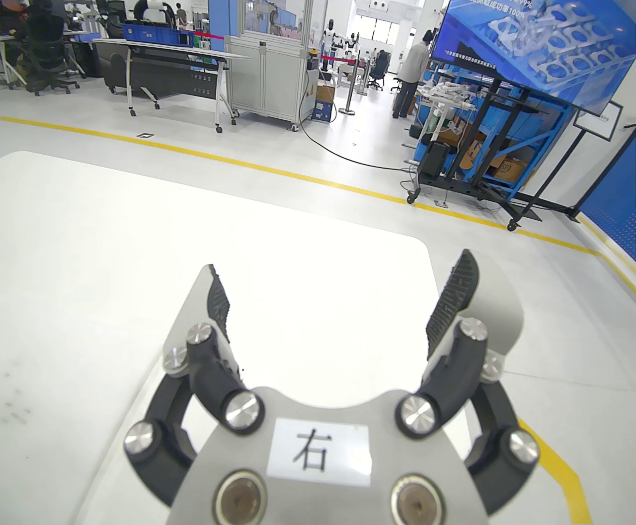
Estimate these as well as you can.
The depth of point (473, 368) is 0.068 m.
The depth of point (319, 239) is 0.445 m.
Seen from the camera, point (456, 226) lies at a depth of 1.909 m.
